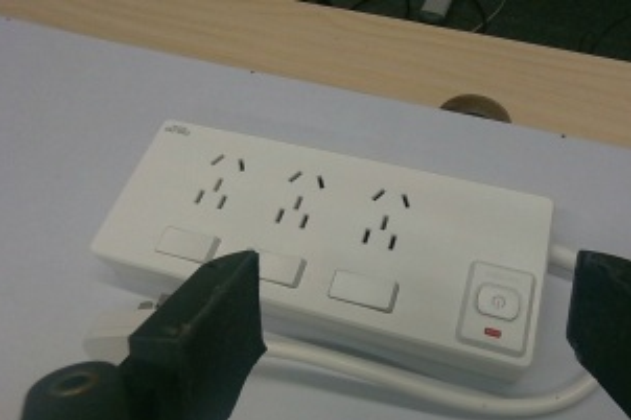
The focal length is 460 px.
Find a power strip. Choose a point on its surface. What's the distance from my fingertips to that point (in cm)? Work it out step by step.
Where the fingertips would meet: pixel (409, 276), depth ≈ 11.2 cm
Power strip: pixel (402, 251), depth ≈ 20.9 cm
Forward = object depth − fingertip depth = 20.9 − 11.2 = 9.7 cm
Right of the fingertips ≈ 0.4 cm
Down from the fingertips ≈ -0.6 cm
Total distance = √(forward² + right² + down²) = √(9.7² + 0.4² + (-0.6)²) = 9.7 cm
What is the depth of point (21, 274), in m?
0.24
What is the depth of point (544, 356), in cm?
20.9
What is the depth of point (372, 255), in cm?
20.9
